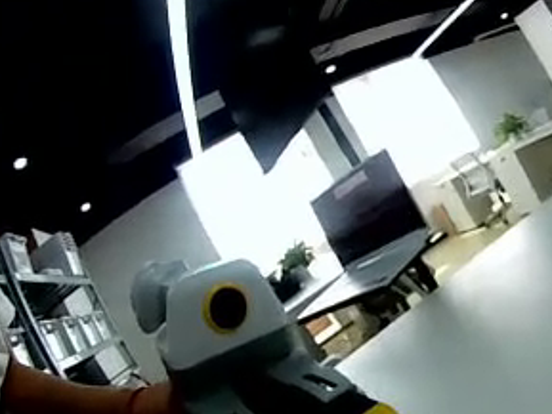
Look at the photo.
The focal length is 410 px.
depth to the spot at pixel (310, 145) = 15.3 ft.
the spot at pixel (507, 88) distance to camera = 16.1 ft.
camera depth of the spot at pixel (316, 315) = 3.3 ft.
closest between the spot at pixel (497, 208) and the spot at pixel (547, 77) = The spot at pixel (497, 208).
